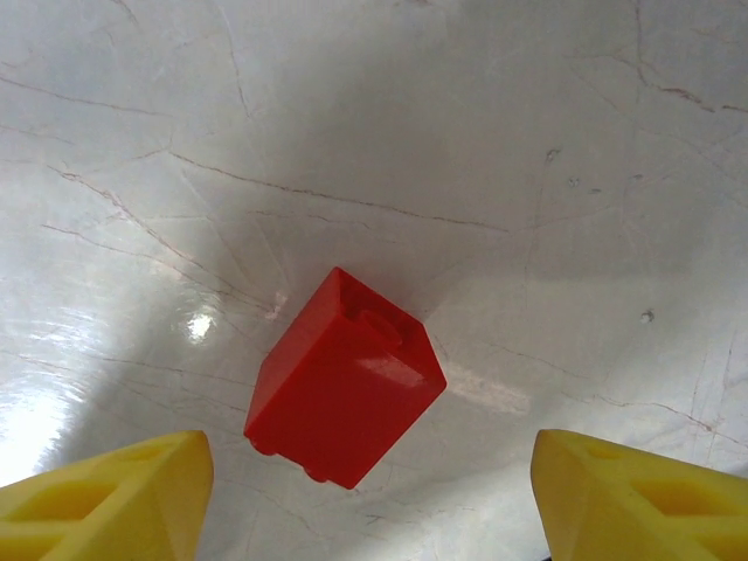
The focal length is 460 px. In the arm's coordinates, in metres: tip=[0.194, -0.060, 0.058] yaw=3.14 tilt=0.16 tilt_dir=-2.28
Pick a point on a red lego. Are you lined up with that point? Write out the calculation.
Red lego: at (352, 374)
Spot straight below the gripper: (364, 415)
Offset right in the image: about -0.002 m
Offset up in the image: about 0.011 m
Image right, in the arm's axes = (cos(yaw), sin(yaw)) = (cos(3.14), sin(3.14)) = (-1.000, 0.002)
Image up, in the arm's axes = (-sin(yaw), cos(yaw)) = (-0.002, -1.000)
Move = offset right * image right + offset up * image up = -0.002 * (-1.000, 0.002) + 0.011 * (-0.002, -1.000) = (0.002, -0.011) m
Goal = tip + move = (0.194, -0.060) + (0.002, -0.011) = (0.196, -0.071) m
Distance to move = sqrt(0.002^2 + (-0.011)^2) = 0.011 m
Lined up (within 0.02 m)? 0.011 < 0.02, so yes
